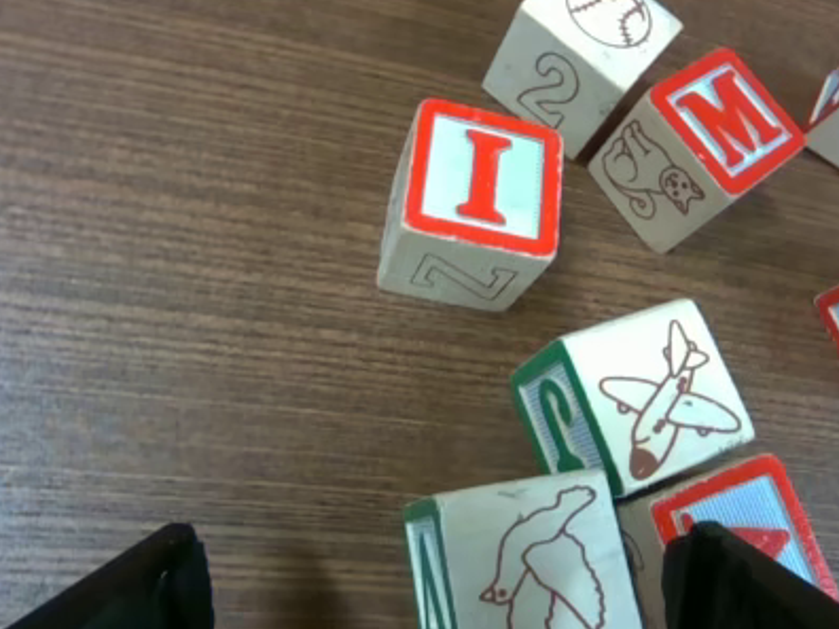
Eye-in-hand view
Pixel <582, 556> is 0.029 metres above the work surface.
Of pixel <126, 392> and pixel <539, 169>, pixel <539, 169> is higher.
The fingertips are 0.044 metres off the work surface.
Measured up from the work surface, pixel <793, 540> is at 0.032 metres.
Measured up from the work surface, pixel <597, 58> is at 0.032 metres.
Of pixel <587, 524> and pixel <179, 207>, pixel <587, 524> is higher.
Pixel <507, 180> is 0.032 metres above the work surface.
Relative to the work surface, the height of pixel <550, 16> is 0.032 metres.
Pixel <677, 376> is 0.029 metres above the work surface.
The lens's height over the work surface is 0.143 metres.
